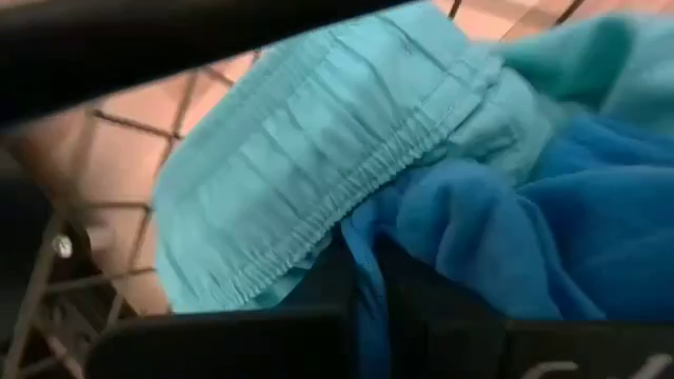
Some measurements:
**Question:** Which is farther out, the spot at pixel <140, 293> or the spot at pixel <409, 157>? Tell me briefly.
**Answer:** The spot at pixel <140, 293>, I'd say.

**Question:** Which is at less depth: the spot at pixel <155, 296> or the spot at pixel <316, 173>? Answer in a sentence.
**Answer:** The spot at pixel <316, 173> is the nearer one.

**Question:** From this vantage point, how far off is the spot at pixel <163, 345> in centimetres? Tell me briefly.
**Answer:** Around 3.5cm.

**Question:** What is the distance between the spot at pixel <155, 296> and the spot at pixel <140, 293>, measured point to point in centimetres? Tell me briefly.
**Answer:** About 0.9cm, straight-line.

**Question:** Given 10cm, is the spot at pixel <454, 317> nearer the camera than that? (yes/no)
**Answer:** Yes.

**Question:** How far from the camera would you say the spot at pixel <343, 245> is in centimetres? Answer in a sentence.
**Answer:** The depth is 9.8cm.

